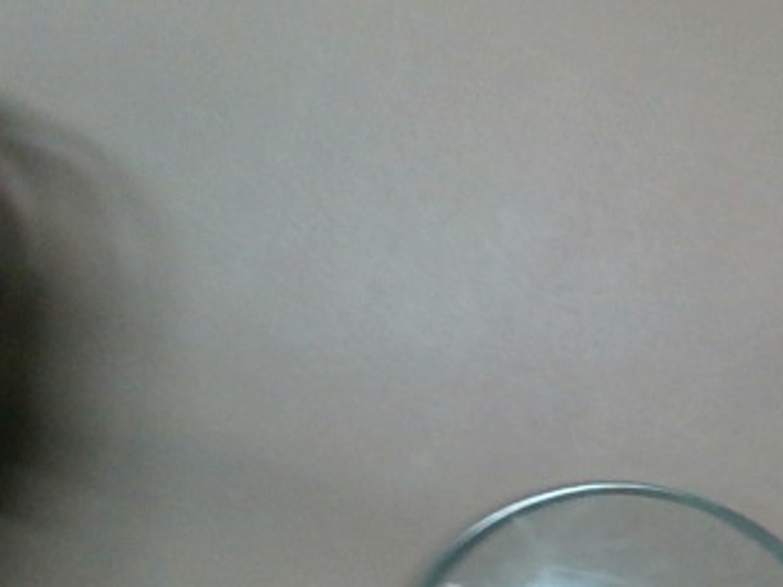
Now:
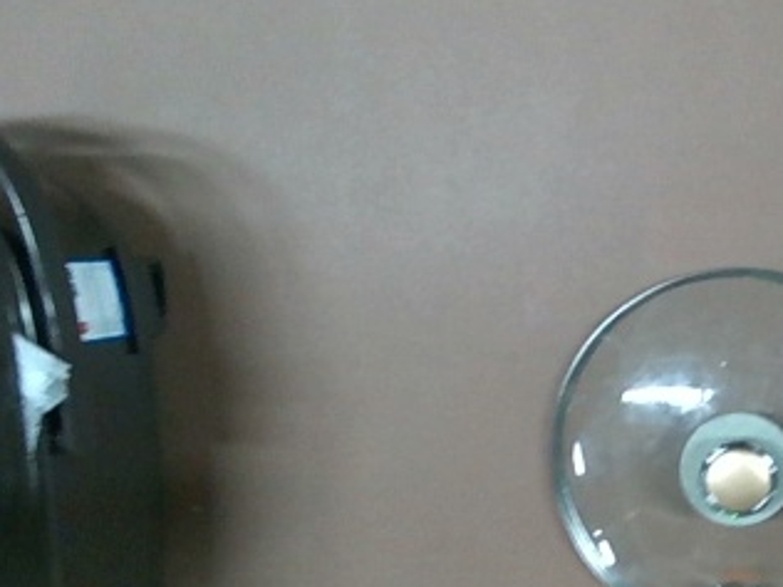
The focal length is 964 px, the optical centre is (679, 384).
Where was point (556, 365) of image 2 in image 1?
[427, 543]
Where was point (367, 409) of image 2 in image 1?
[180, 526]
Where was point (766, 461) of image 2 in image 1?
out of view
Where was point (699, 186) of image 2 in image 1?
[671, 378]
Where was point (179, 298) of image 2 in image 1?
[7, 321]
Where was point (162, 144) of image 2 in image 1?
[57, 138]
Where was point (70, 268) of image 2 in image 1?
out of view
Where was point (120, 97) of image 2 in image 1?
[30, 72]
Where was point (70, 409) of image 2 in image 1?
out of view
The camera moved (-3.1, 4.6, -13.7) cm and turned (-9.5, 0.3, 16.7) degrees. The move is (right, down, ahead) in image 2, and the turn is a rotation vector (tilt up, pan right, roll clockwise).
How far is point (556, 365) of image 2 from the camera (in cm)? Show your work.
Match in image 1: (427, 543)
Lens distortion: small
Corrected for the turn = (427, 543) rotated by (9.5, -0.3, -16.7) degrees = (459, 449)
Shift in x = 459 - 556 = -97 px
Pixels from centre = 459 - 679 = -220 px
Depth = (focal length × move right - pixels from centre × move ahead) / shift = (964 × (-3.1) - (-220) × (-13.7)) / (-97) = (-2988.4 - 3014) / (-97) = -6002.4 / (-97) = 61.9 cm
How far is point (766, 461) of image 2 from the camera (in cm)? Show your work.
Match in image 1: out of view, so can't triangulate
Depth ≈ 56.4 cm
